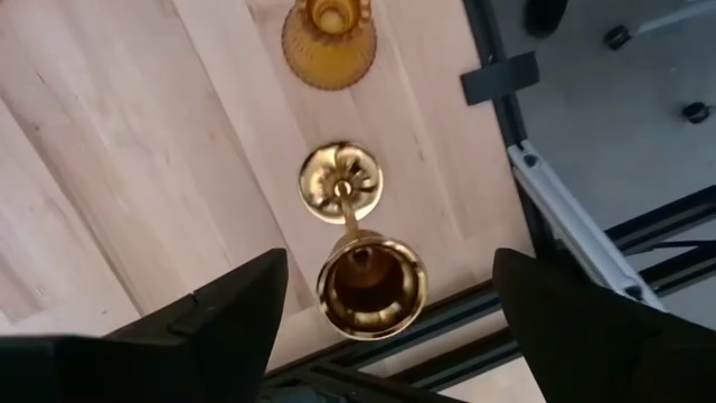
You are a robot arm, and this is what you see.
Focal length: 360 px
Input: What's the range from the camera to the surface at [331, 100]?
Output: 27.9 cm
Input: How far does the surface at [589, 111] sit from the surface at [283, 237]?
Output: 115.3 cm
Input: camera to the surface at [283, 237] distance pls
Output: 30.0 cm
Input: Checking: how far is the surface at [62, 69] from my camera right now?
Output: 25.4 cm
Input: Guess how far the surface at [589, 111] is from the lens.
Output: 110.2 cm
Input: From the surface at [62, 69], how far is the surface at [236, 16]?
Output: 12.9 cm
Input: Distance of the surface at [331, 100] relative to the surface at [9, 195]?
Output: 25.2 cm
Input: At what distance from the camera does the surface at [236, 16] appear?
Output: 25.9 cm
